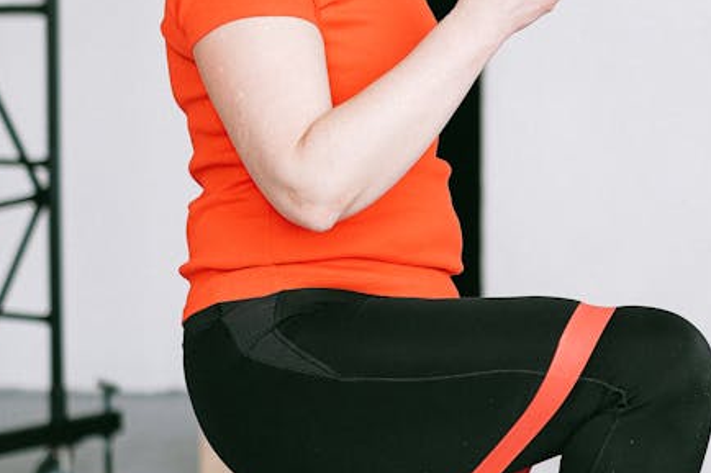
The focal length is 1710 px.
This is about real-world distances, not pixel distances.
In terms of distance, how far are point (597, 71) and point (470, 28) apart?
104 inches

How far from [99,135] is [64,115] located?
0.13 m

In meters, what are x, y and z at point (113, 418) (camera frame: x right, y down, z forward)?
(-0.60, 0.45, 4.33)

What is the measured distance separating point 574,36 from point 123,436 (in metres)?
1.81

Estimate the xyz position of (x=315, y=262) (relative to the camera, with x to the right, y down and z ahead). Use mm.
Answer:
(-39, 25, 1681)

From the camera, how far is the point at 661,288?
13.4ft

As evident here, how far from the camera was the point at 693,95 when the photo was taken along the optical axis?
399 centimetres

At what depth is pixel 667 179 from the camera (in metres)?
4.06

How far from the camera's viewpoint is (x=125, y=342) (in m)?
5.63

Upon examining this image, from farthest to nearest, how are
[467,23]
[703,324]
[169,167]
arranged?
[169,167] > [703,324] > [467,23]

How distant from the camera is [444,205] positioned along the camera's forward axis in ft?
5.88

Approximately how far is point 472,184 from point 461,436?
3.17m

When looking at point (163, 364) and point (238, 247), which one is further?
point (163, 364)

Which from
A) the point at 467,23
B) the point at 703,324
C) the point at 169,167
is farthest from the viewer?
the point at 169,167

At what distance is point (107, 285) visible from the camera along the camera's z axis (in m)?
5.63

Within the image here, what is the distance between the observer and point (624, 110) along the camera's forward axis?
412 centimetres

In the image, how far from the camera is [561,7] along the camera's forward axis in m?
4.20

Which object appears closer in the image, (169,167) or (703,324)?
(703,324)

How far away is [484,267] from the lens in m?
4.42

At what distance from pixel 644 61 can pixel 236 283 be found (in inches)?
101

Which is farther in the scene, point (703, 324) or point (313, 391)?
point (703, 324)

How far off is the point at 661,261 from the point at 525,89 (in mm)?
566

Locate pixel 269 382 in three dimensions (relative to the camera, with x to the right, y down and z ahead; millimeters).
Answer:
(-80, 136, 1615)
